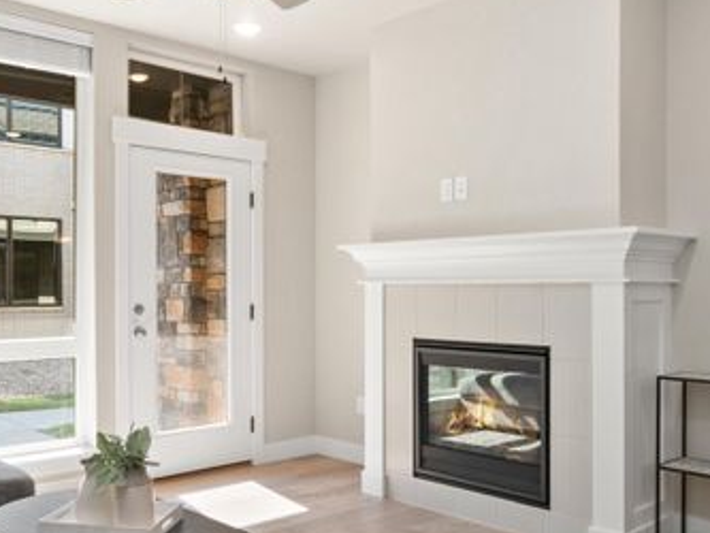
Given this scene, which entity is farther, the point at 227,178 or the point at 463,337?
the point at 227,178

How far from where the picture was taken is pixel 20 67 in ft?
13.3

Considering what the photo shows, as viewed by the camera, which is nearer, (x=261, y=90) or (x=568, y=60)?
(x=568, y=60)

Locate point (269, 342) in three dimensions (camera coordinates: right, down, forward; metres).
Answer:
(-0.60, 0.52, 5.12)

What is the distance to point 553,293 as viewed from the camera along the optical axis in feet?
11.7

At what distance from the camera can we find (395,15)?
4.28m

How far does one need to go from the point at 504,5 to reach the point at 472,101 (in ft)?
1.52

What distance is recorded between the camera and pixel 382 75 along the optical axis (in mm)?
4379

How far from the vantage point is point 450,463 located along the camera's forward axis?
12.9 feet

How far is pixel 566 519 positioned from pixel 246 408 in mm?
2258

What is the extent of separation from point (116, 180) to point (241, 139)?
3.24 ft

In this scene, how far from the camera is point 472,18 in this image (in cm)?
395

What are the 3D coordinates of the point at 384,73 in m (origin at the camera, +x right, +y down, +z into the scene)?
(0.15, -1.08, 4.37)

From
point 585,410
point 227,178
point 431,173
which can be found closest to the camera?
point 585,410

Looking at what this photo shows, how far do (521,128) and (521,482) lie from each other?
1.69 meters

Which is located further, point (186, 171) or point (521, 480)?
point (186, 171)

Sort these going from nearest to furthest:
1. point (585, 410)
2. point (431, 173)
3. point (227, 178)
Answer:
1. point (585, 410)
2. point (431, 173)
3. point (227, 178)

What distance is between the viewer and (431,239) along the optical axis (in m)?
3.88

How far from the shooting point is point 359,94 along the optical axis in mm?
5203

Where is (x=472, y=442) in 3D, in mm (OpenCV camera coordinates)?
(577, 900, 3875)

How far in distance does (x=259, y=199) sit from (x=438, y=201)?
4.93ft

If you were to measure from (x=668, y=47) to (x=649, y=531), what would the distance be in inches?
86.4

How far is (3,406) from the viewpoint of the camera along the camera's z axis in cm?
392
